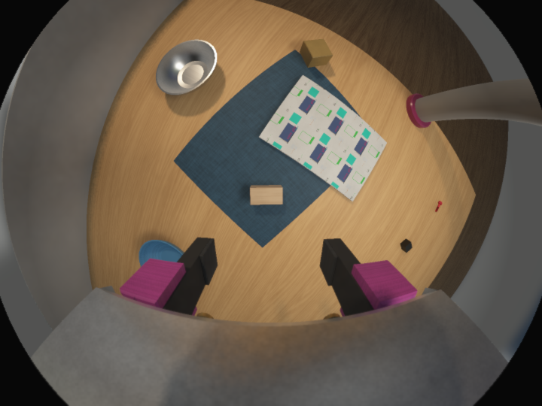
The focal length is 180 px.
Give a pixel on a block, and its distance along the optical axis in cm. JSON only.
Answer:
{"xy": [266, 195], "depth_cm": 30.7}

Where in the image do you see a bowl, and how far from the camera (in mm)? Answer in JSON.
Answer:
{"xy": [186, 68], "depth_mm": 263}

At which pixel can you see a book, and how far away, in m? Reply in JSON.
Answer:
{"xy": [324, 137], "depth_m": 0.306}

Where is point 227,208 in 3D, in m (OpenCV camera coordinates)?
(-0.085, 0.011, 0.343)

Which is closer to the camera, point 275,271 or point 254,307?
point 275,271

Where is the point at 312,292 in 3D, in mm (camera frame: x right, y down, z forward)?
(104, 225, 404)

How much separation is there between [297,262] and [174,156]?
1.138 ft

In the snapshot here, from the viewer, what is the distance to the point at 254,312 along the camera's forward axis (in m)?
0.414

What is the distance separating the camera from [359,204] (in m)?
0.353

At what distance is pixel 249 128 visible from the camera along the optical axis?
12.12 inches

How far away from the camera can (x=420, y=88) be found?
1.096 m

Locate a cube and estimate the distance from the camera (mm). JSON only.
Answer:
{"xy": [315, 53], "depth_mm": 235}

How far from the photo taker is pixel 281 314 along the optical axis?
1.379ft

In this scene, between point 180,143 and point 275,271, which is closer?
point 180,143

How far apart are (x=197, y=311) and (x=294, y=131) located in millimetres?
516

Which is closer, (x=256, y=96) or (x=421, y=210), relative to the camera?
(x=256, y=96)

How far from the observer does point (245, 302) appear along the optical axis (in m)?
0.404

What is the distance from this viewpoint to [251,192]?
0.305 metres

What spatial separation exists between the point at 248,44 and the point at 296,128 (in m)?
0.214

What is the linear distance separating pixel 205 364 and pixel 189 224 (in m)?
0.364

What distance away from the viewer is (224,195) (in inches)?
13.24
